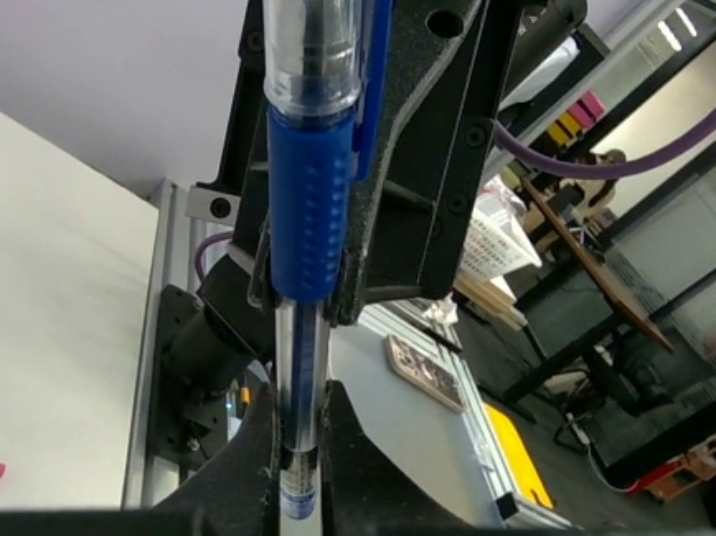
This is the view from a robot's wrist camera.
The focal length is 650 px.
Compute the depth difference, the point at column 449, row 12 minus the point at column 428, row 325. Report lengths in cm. -92.6
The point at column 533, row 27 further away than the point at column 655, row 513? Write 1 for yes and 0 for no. 0
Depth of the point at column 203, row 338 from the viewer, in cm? 51.1
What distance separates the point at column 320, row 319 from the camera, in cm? 9.8
